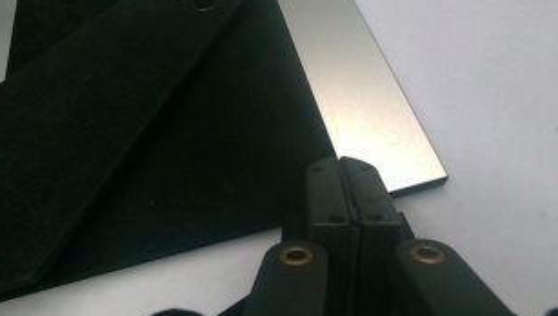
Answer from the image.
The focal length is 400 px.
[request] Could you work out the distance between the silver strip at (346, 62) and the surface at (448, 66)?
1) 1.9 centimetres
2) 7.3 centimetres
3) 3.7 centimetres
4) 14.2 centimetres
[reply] 3
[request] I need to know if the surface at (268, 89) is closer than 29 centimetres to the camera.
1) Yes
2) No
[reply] 1
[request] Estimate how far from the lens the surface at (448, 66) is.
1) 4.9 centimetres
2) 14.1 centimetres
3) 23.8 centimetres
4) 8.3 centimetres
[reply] 2
